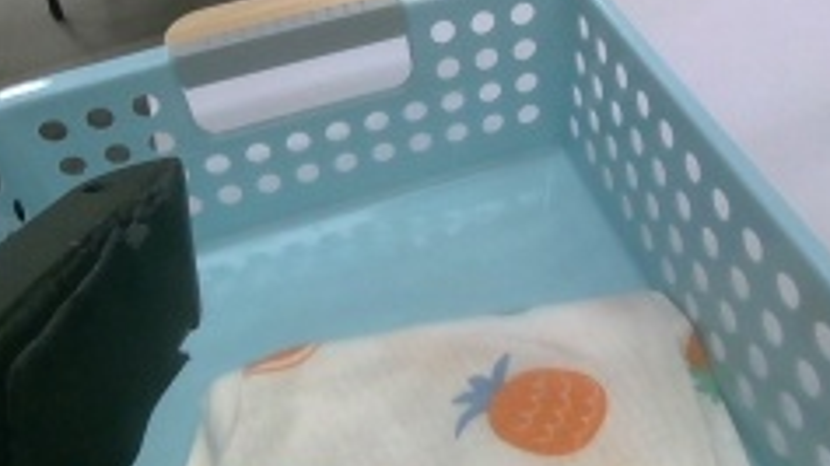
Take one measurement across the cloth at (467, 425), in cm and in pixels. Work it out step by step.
Real span ~ 15.0 cm
Edges: (204, 425), (730, 425)
Span in pixels = 730 - 204 = 526 px
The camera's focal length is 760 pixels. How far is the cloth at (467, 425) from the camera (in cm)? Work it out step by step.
Distance from the camera = focal length * real span / span in pixels = 760 * 15.0 / 526 = 21.7 cm
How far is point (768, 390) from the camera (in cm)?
20.1
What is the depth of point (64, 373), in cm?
6.7
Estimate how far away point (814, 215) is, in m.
0.29
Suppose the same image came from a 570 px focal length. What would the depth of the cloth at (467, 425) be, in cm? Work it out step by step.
Distance from the camera = focal length * real span / span in pixels = 570 * 15.0 / 526 = 16.3 cm
